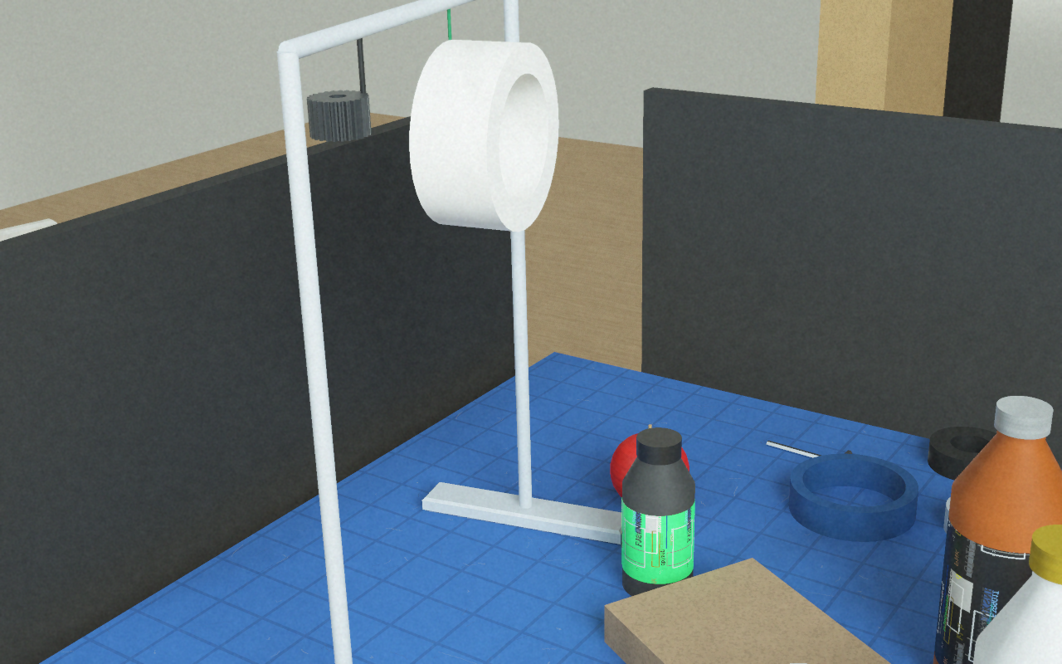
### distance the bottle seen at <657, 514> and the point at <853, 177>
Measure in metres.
0.55

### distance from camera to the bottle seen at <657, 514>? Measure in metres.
0.86

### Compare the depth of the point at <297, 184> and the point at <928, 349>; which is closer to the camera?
point at <297, 184>

